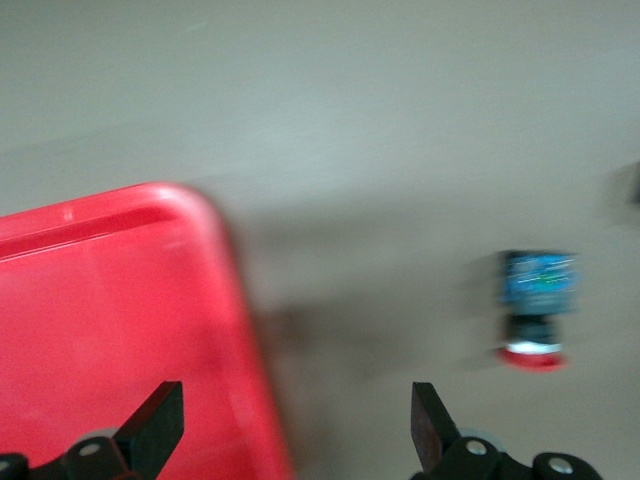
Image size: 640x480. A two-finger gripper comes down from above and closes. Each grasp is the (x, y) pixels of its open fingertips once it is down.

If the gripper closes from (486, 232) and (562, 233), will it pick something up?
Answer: No

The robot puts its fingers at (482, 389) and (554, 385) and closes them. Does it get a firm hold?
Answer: No

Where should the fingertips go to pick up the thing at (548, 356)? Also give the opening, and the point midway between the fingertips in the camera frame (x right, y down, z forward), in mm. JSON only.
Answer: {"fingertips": [[474, 313], [571, 291]], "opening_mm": 70, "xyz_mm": [139, 40, 267]}

